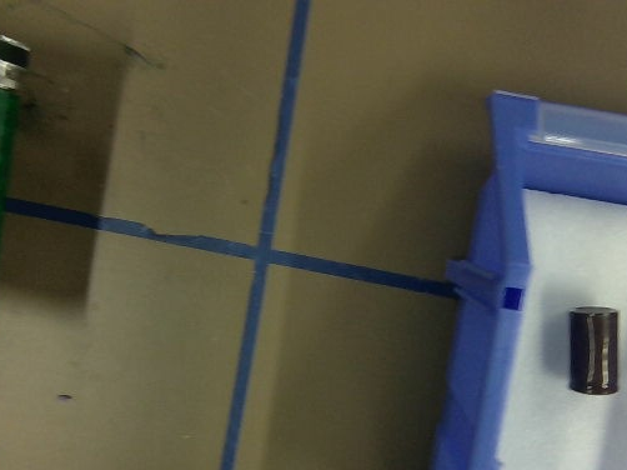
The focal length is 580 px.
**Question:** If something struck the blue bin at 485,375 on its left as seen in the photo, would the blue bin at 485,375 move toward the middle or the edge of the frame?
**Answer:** the edge

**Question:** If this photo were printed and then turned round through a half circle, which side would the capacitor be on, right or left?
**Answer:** left

